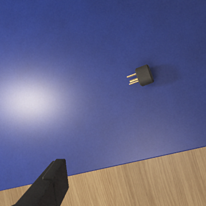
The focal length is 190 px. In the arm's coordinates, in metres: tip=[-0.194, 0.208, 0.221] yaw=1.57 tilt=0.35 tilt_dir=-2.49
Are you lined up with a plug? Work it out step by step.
Plug: pixel (142, 76)
Where the gripper would land: (169, 127)
Gap right in the image ≈ -0.040 m
Gap up in the image ≈ 0.083 m
Image right, in the arm's axes = (cos(yaw), sin(yaw)) = (cos(1.57), sin(1.57)) = (0.001, 1.000)
Image up, in the arm's axes = (-sin(yaw), cos(yaw)) = (-1.000, 0.001)
Move = gap right · image right + gap up · image up = -0.040 · (0.001, 1.000) + 0.083 · (-1.000, 0.001) = (-0.083, -0.040) m
Goal = tip + move = (-0.194, 0.208) + (-0.083, -0.040) = (-0.277, 0.168) m
Length of the move = √((-0.083)² + (-0.040)²) = 0.092 m
Lined up (within 0.02 m)? 0.092 ≥ 0.02, so no
